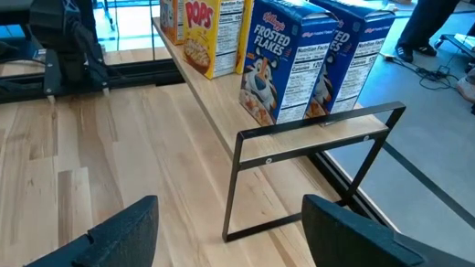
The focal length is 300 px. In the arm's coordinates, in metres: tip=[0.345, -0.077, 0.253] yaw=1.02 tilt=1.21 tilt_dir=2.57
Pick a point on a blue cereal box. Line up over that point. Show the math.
Blue cereal box: at (292, 26)
Where the gripper would land: below the image
Gap right in the image ~ 0.063 m
Gap up in the image ~ 0.194 m
Image right, in the arm's axes = (cos(yaw), sin(yaw)) = (cos(1.02), sin(1.02)) = (0.523, 0.852)
Image up, in the arm's axes = (-sin(yaw), cos(yaw)) = (-0.852, 0.523)
Move = gap right * image right + gap up * image up = 0.063 * (0.523, 0.852) + 0.194 * (-0.852, 0.523) = (-0.132, 0.155) m
New position = tip + move = (0.345, -0.077) + (-0.132, 0.155) = (0.213, 0.078) m
Length of the move = sqrt((-0.132)**2 + 0.155**2) = 0.204 m
Lined up before the move (within 0.02 m)? 0.204 >= 0.02, so no
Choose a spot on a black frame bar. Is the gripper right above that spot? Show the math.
Black frame bar: at (353, 199)
Where the gripper would land: below the image
Gap right in the image ~ 0.222 m
Gap up in the image ~ 0.220 m
Image right, in the arm's axes = (cos(yaw), sin(yaw)) = (cos(1.02), sin(1.02)) = (0.523, 0.852)
Image up, in the arm's axes = (-sin(yaw), cos(yaw)) = (-0.852, 0.523)
Move = gap right * image right + gap up * image up = 0.222 * (0.523, 0.852) + 0.220 * (-0.852, 0.523) = (-0.071, 0.304) m
New position = tip + move = (0.345, -0.077) + (-0.071, 0.304) = (0.274, 0.227) m
Length of the move = sqrt((-0.071)**2 + 0.304**2) = 0.312 m
Lined up (within 0.02 m)? 0.312 >= 0.02, so no
